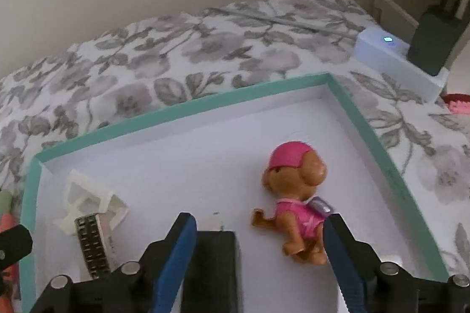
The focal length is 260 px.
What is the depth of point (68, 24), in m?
0.333
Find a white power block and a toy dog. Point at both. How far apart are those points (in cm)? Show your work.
White power block: pixel (400, 59), depth: about 23.9 cm
Toy dog: pixel (295, 190), depth: about 15.8 cm
Offset across the image: about 18.0 cm
Depth offset = 23.9 - 15.8 = 8.1 cm
Distance = sqrt(offset across the image^2 + depth offset^2) = sqrt(18.0^2 + 8.1^2) = 19.7 cm
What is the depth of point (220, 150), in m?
0.208
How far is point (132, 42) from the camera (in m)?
0.314
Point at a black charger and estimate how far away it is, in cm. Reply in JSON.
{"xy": [213, 278], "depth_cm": 11.8}
